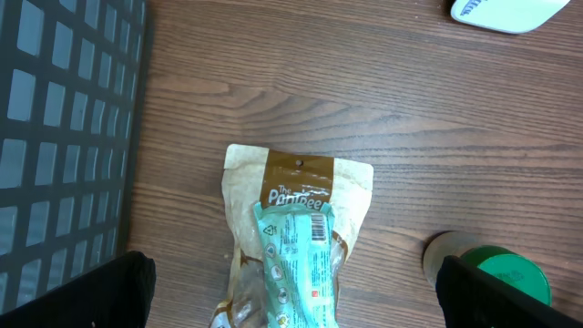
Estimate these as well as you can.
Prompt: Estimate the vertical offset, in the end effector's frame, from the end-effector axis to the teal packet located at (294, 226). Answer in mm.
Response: down: 95 millimeters

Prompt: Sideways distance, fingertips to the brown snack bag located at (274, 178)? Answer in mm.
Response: left: 17 millimeters

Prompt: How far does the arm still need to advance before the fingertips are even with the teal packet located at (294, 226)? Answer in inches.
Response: 5.7 inches

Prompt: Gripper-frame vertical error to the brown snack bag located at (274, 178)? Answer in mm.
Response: down: 68 millimeters

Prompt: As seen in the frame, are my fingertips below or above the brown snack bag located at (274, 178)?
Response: below

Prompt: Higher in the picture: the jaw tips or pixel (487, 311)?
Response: the jaw tips

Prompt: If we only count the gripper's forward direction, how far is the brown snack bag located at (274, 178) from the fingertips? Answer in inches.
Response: 7.3 inches

